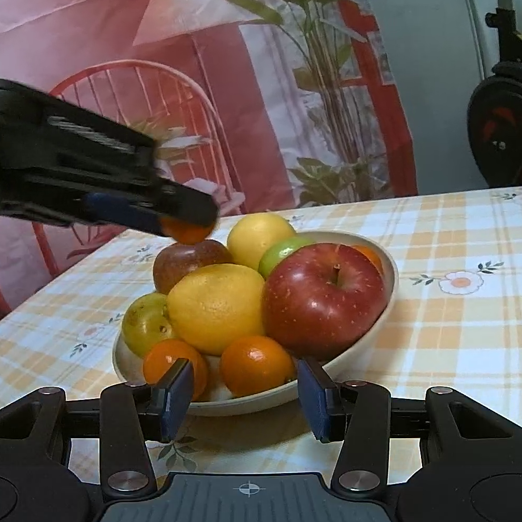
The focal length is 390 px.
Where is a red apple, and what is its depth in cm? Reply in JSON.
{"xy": [325, 294], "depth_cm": 18.6}
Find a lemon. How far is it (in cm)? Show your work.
Location: (214, 305)
Endpoints: (215, 264), (215, 354)
Size in the image = 354 − 264 = 90 px
Real size ≈ 5.4 cm
Depth = focal length × real size ÷ size in the image = 390 × 5.4 ÷ 90 = 23.4 cm
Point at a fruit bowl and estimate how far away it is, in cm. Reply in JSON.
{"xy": [220, 403], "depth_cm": 17.7}
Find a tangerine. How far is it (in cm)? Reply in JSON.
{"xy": [255, 362], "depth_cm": 18.9}
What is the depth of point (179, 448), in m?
0.193
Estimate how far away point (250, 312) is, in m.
0.222
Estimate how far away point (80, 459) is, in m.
0.202
